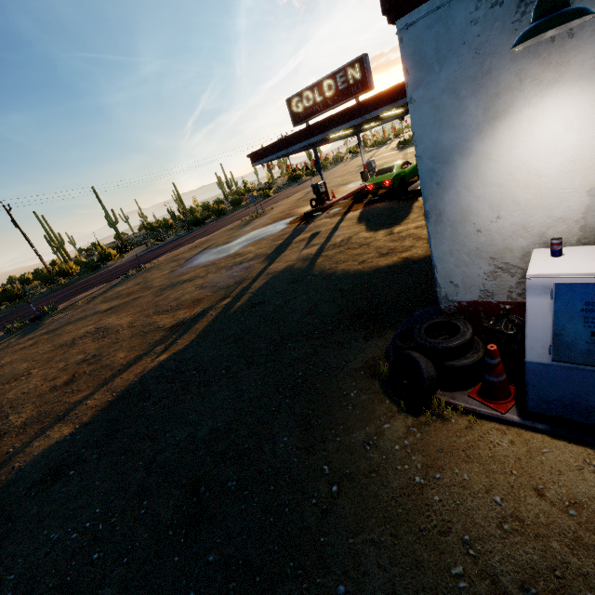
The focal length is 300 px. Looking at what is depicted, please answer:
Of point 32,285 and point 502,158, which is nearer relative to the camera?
point 502,158

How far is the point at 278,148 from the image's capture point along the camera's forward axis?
1769cm

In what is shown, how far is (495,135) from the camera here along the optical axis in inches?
115

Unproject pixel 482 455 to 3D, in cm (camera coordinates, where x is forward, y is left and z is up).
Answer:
(305, -189, -162)

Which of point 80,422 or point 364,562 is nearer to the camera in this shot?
point 364,562

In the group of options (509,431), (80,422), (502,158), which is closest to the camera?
(502,158)

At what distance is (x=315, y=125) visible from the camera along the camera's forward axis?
15461mm

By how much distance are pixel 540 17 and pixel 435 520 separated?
4015 mm

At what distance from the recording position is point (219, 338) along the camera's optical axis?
7.76 metres

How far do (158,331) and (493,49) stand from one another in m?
10.0

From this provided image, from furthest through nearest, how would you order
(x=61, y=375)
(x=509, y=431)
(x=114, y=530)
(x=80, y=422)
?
(x=61, y=375), (x=80, y=422), (x=114, y=530), (x=509, y=431)

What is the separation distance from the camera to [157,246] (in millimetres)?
32625

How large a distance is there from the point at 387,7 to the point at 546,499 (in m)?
4.73

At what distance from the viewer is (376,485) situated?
10.5ft

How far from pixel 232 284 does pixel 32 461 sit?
293 inches

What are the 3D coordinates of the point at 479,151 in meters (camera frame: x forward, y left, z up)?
(3.05, -1.87, 1.50)

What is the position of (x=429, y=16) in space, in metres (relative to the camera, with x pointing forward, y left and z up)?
(2.78, -1.24, 2.63)

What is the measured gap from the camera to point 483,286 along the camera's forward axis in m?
3.69

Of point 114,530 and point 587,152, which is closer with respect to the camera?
point 587,152

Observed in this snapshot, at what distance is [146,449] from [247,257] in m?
10.5

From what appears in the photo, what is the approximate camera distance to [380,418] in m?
3.88

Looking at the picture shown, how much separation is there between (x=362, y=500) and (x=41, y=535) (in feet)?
14.7

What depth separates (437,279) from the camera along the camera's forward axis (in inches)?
158
